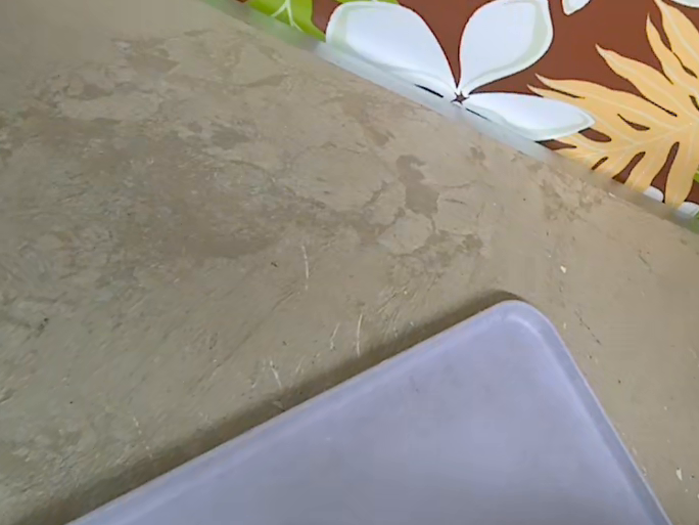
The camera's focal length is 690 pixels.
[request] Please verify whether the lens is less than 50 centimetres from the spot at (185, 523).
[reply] Yes
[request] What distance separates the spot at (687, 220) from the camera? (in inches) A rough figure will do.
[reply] 24 inches
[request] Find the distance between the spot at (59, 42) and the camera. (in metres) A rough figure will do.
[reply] 0.44 metres
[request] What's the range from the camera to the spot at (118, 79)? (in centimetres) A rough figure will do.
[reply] 44 centimetres
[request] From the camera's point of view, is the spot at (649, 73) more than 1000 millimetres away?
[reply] No
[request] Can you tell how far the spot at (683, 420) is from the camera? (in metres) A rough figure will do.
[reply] 0.48 metres
